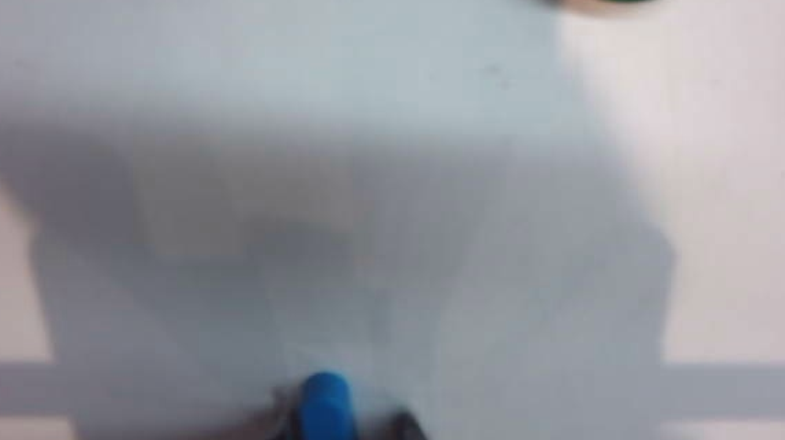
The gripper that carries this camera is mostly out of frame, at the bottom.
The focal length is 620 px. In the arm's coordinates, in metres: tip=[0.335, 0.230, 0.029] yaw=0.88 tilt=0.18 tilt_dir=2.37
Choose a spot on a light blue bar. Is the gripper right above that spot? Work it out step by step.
Light blue bar: at (327, 422)
Going straight down, the gripper lands at: (346, 429)
Error right in the picture ~ 0.000 m
Error up in the picture ~ 0.011 m
Picture right, in the arm's axes = (cos(yaw), sin(yaw)) = (cos(0.88), sin(0.88)) = (0.637, 0.771)
Picture up, in the arm's axes = (-sin(yaw), cos(yaw)) = (-0.771, 0.637)
Move = error right * picture right + error up * picture up = 0.000 * (0.637, 0.771) + 0.011 * (-0.771, 0.637) = (-0.008, 0.007) m
New position = tip + move = (0.335, 0.230) + (-0.008, 0.007) = (0.327, 0.237) m
Distance to move = sqrt((-0.008)**2 + 0.007**2) = 0.011 m
Lined up (within 0.02 m)? 0.011 < 0.02, so yes
